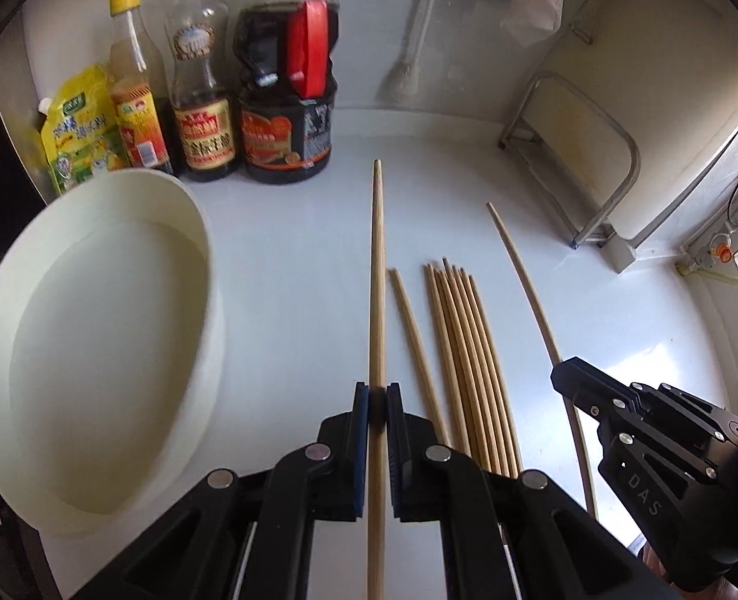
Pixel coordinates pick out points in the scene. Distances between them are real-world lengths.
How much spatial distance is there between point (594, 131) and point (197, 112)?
1.400 feet

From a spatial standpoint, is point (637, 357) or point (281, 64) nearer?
point (281, 64)

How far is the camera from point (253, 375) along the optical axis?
0.21 meters

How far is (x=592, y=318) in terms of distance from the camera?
0.29m

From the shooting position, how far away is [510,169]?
15.67 inches

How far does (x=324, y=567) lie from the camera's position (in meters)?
0.15

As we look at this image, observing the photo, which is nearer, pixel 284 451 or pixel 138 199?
pixel 284 451

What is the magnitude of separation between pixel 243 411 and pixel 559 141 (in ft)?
1.52

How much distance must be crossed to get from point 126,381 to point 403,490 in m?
0.21

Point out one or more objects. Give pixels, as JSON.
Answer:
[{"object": "yellow pouch", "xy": [79, 130]}, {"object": "white bowl", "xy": [97, 354]}]

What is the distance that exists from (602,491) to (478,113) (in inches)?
19.65

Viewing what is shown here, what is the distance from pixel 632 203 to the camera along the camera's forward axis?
242mm

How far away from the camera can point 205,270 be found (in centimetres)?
22.0

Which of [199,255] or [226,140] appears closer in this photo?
[199,255]

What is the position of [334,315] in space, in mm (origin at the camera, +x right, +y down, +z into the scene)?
(-27, 12, 246)

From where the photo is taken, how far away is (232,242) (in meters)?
0.27

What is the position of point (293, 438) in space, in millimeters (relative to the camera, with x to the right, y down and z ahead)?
(-52, 94, 195)

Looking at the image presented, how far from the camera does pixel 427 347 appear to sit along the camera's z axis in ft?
0.80
